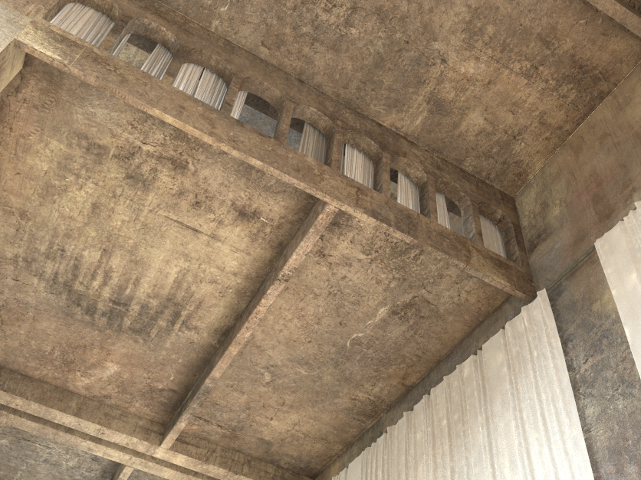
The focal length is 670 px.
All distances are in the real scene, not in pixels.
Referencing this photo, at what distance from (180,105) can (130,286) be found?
3.80 metres

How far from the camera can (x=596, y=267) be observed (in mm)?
9431

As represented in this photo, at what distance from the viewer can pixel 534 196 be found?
11.8 meters

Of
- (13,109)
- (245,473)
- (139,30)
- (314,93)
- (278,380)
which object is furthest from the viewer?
(245,473)

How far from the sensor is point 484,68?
36.3 feet

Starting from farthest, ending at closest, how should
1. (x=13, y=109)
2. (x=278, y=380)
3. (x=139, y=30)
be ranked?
1. (x=278, y=380)
2. (x=139, y=30)
3. (x=13, y=109)

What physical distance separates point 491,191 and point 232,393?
20.5ft

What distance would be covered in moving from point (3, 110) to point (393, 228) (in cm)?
570

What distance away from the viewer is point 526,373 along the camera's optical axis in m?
9.45

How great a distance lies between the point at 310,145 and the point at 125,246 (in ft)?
11.2

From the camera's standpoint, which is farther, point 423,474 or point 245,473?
point 245,473

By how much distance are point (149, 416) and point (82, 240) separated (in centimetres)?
467

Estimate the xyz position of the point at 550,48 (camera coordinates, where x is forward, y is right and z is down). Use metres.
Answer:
(10.80, 3.53, -2.92)

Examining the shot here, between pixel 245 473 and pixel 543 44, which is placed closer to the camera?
pixel 543 44

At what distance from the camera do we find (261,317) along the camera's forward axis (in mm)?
10994

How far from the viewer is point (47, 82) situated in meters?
9.30

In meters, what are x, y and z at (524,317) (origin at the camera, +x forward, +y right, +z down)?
(10.07, 3.06, 1.16)

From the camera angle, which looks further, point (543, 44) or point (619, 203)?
point (543, 44)

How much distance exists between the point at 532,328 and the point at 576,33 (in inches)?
179

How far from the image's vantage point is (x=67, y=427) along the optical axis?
13.6 m

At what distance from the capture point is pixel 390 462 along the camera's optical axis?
11771mm

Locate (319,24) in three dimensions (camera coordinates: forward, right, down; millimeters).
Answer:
(10819, -20, -3302)

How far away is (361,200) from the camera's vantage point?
32.0 ft
